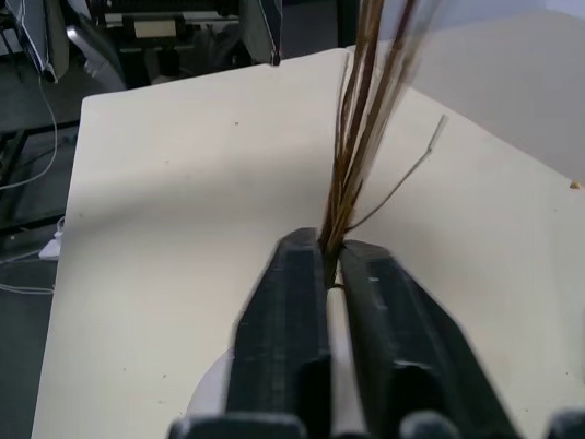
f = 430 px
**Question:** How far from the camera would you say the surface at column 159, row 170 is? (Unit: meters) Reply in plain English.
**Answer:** Around 0.418 metres.

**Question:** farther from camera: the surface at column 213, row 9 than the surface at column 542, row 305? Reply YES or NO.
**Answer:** NO

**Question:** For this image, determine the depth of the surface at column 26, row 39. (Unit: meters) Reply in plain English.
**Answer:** The surface at column 26, row 39 sits about 0.146 metres away.

